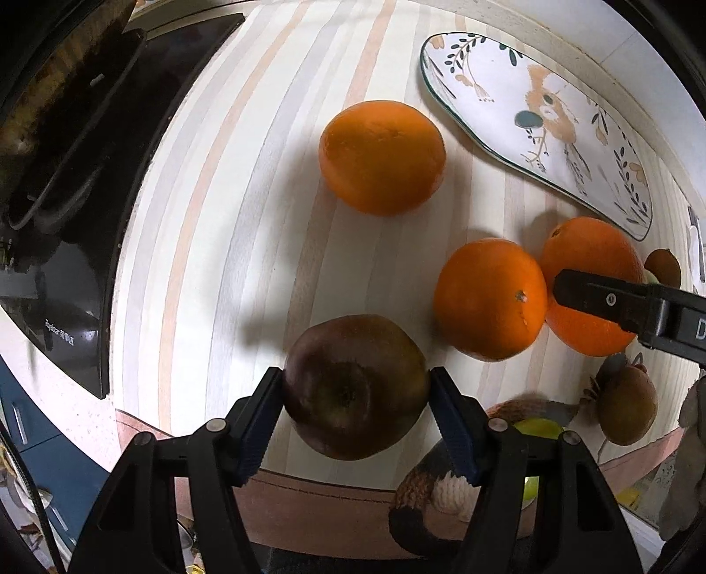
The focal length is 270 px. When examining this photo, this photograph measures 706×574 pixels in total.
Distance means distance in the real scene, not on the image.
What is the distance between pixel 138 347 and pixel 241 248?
0.08 meters

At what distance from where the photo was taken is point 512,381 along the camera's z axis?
113mm

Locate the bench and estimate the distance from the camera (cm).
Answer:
(247, 221), 11.0 cm

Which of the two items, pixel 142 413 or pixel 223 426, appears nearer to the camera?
pixel 223 426

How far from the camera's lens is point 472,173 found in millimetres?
115

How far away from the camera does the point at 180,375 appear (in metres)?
0.11

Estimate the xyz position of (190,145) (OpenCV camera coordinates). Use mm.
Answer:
(-90, -84, 110)

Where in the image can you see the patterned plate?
(499, 80)

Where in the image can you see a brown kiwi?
(627, 411)

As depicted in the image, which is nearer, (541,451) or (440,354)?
(541,451)

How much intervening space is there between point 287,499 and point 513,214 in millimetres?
187

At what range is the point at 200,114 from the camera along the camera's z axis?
0.364 feet

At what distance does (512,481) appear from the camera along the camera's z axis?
4.8cm

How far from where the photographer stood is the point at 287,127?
0.369ft

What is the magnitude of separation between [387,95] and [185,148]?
11.4 cm

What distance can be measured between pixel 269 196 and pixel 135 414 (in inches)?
5.52

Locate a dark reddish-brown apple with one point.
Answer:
[355, 387]

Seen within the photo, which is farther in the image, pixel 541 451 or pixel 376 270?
pixel 376 270

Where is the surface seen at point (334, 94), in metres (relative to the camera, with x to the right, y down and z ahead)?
(-0.011, -0.110, 0.114)

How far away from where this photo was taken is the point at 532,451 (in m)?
0.06

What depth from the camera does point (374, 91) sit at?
0.12 m
